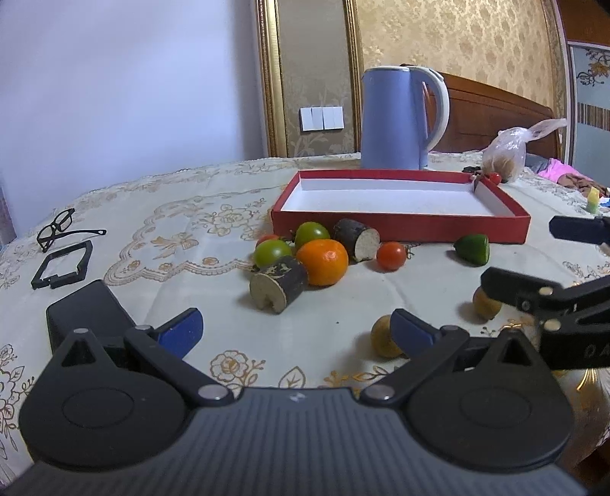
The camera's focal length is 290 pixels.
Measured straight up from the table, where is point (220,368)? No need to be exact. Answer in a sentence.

It's 0 inches up.

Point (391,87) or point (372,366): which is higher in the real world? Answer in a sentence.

It's point (391,87).

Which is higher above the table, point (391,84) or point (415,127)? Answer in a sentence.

Point (391,84) is higher.

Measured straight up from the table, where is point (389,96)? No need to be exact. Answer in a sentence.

It's 6 inches up.

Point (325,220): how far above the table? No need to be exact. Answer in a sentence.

Its height is 1 inch.

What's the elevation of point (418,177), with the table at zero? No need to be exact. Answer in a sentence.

It's 1 inch up.

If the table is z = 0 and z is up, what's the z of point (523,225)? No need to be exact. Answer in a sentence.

It's 1 inch up.

